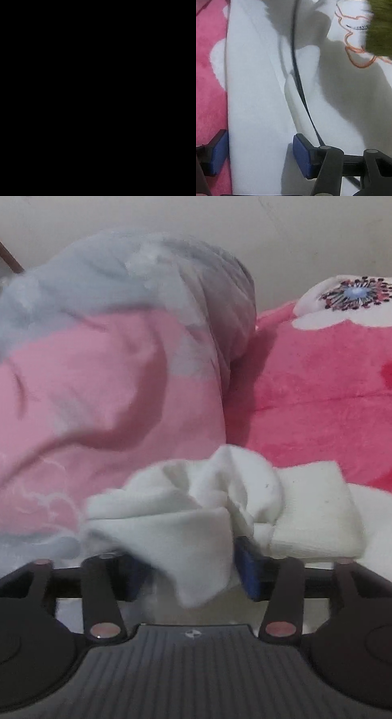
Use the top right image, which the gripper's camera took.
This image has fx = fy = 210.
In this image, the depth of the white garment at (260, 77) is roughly 18.8 centimeters.
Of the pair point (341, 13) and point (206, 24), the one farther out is point (341, 13).
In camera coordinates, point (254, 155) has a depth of 13.5 centimeters.
